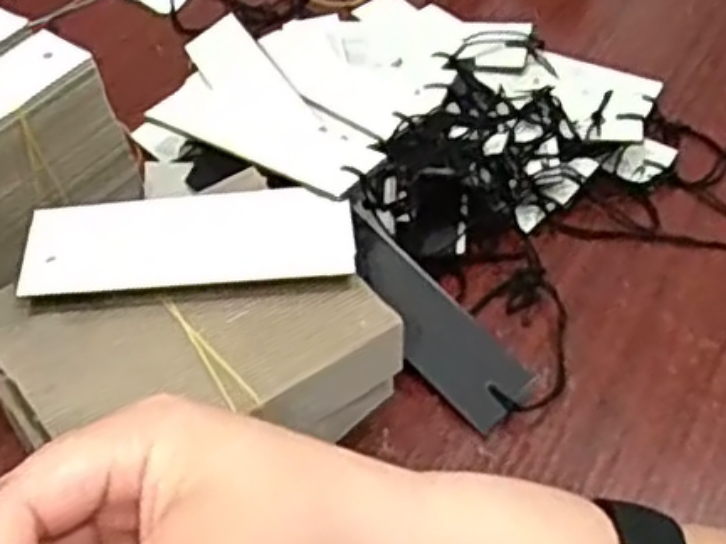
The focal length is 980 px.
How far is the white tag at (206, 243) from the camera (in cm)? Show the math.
Edge pixels: (23, 254), (353, 228)
True size ≈ 13.4 cm
Size in pixels = √((353 - 23)² + (254 - 228)²) = 331 px
Depth = focal length × true size / size in pixels = 980 × 13.4 / 331 = 39.7 cm
